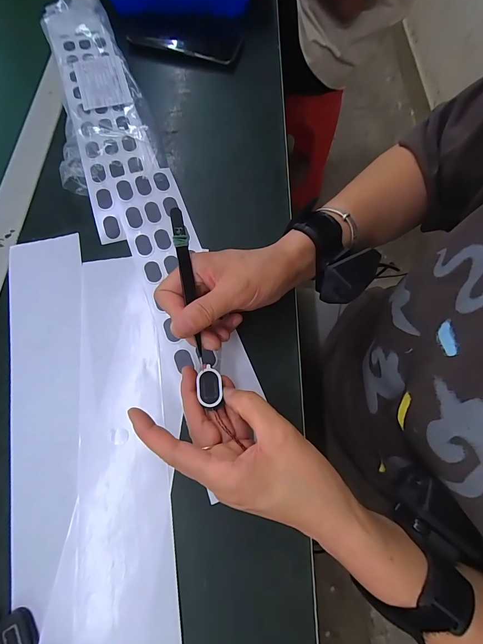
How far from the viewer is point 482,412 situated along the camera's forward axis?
0.730 feet

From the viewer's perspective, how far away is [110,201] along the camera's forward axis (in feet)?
1.080

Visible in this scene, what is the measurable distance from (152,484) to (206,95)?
0.494m

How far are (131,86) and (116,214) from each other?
0.191 meters

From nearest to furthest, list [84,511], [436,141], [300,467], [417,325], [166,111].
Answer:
[300,467] < [84,511] < [417,325] < [436,141] < [166,111]

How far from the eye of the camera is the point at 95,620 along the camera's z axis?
0.208 m

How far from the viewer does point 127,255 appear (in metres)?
0.322

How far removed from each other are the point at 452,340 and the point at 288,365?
128 mm

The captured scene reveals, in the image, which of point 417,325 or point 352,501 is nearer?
point 352,501

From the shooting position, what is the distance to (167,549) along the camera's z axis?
0.229m

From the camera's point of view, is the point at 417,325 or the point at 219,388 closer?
the point at 219,388

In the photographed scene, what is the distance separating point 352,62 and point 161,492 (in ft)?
3.461

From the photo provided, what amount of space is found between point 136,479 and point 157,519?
0.112ft

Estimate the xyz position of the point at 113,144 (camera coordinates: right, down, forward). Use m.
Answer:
(-0.150, -0.202, 0.343)

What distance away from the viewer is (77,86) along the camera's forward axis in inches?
14.81

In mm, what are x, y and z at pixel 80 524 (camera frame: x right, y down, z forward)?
(-128, 159, 229)

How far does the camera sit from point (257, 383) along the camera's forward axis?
0.287 metres

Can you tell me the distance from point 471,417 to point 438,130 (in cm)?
25.8

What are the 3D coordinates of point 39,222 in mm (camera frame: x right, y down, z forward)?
(-228, -110, 324)

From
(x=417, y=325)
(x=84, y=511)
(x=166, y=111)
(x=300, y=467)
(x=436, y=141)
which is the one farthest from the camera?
(x=166, y=111)

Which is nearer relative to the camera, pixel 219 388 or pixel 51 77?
pixel 219 388

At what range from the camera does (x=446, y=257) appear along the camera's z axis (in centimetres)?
26.5

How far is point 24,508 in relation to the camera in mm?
227
